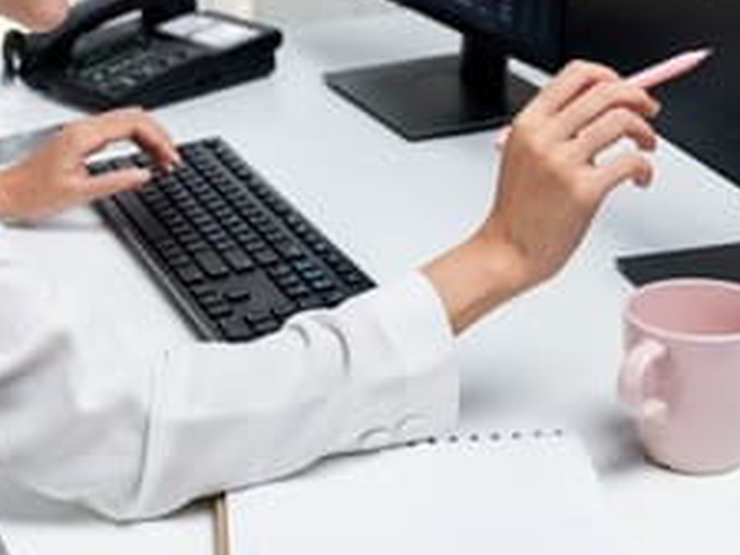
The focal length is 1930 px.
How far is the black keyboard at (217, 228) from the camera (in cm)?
145.1
